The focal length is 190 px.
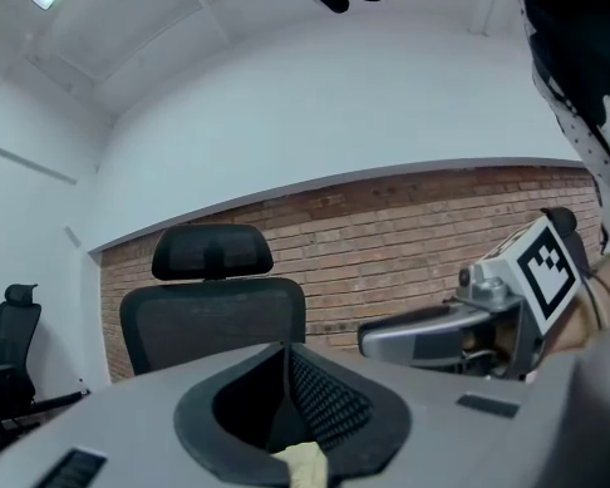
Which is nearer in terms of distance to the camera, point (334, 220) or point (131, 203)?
point (334, 220)

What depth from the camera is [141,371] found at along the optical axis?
0.303 m

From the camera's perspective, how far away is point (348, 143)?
2.635ft

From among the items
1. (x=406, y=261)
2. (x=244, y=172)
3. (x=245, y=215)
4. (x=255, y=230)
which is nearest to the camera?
(x=255, y=230)

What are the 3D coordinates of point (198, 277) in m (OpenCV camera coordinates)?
(-0.320, 0.103, 0.515)

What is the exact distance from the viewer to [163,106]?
120.1cm

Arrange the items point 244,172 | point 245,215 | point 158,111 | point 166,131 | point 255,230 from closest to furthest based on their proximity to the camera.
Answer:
point 255,230 → point 244,172 → point 245,215 → point 166,131 → point 158,111

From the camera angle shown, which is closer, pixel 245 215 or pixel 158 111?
pixel 245 215

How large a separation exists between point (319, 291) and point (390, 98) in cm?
103.9

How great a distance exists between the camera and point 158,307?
40.1 centimetres

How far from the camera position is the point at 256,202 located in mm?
986

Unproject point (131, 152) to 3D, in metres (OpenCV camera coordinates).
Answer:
(-1.499, -0.832, 1.176)

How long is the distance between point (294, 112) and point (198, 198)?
0.688 meters

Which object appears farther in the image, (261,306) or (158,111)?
(158,111)

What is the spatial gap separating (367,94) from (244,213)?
921mm

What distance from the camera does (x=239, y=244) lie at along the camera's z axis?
56.7 cm

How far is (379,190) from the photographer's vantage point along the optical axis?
881 mm

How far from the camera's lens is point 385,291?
31.07 inches

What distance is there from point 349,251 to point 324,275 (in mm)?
157

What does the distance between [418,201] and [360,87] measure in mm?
682

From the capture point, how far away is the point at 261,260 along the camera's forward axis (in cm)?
57.0

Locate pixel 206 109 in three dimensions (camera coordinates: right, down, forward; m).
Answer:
(-0.654, -0.938, 1.045)

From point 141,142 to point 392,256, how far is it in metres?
2.029
